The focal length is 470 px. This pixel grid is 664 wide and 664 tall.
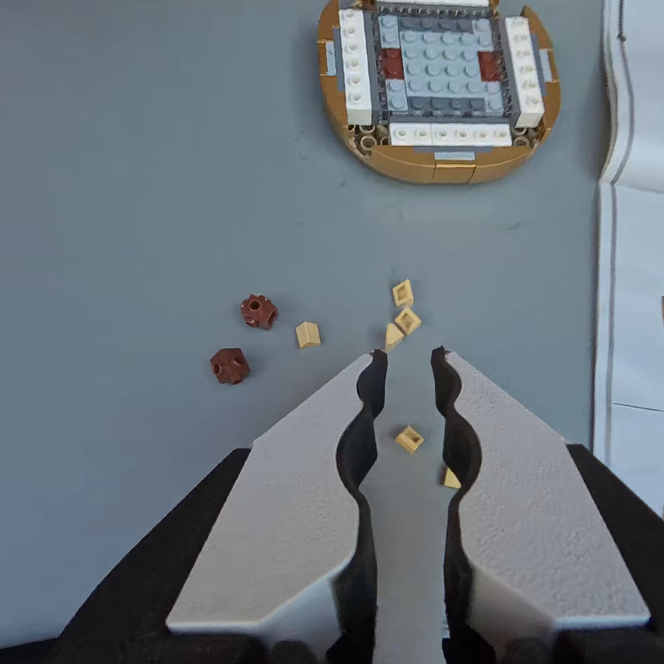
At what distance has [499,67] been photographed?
20.5 centimetres

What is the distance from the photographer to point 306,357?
18.1cm

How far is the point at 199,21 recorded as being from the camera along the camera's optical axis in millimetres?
238

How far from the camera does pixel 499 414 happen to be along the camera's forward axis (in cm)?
9.8

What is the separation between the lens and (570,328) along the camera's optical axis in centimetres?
17.8

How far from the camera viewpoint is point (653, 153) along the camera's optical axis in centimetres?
19.1

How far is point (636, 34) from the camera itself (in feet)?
0.750

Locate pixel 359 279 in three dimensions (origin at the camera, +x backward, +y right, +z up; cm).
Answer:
(-19.1, 1.3, 1.9)

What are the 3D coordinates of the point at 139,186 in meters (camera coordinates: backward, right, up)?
(-0.210, -0.071, 0.054)

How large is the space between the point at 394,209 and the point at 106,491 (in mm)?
150

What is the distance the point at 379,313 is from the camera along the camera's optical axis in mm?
185

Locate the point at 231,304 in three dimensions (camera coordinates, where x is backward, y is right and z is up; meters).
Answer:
(-0.190, -0.035, 0.008)

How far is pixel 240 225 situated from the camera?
0.202m
